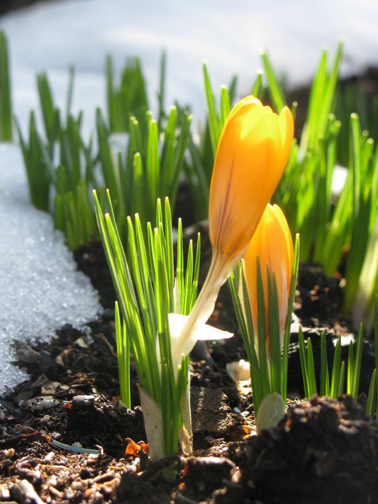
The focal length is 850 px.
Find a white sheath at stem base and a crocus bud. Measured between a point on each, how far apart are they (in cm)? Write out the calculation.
White sheath at stem base: pixel (151, 424), depth ≈ 26.6 cm
Crocus bud: pixel (241, 190), depth ≈ 25.0 cm
Difference across the image ≈ 7.7 cm
Depth difference = 26.6 - 25.0 = 1.6 cm
Distance = sqrt(difference across the image^2 + depth difference^2) = sqrt(7.7^2 + 1.6^2) = 7.9 cm
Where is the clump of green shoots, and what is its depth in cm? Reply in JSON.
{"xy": [152, 320], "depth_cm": 26.2}
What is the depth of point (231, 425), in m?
0.305
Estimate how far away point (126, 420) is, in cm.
29.8
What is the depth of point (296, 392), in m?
0.343
